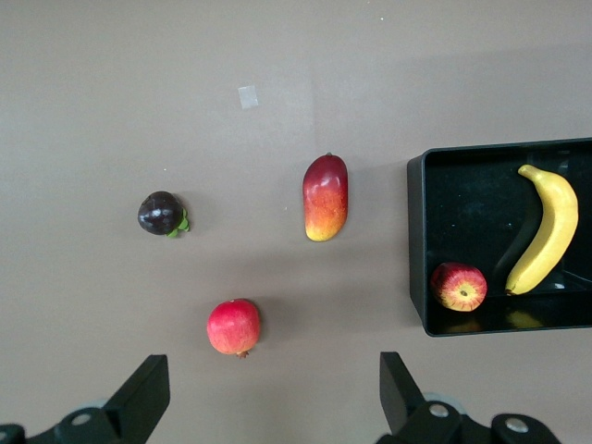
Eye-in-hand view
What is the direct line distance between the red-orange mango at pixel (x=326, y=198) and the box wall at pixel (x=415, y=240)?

0.137 metres or so.

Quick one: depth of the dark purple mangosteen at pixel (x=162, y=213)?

0.491 metres, roughly.

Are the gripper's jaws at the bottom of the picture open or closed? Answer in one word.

Open

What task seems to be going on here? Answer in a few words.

Sorting produce into a container

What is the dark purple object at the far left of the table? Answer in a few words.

A small round eggplant

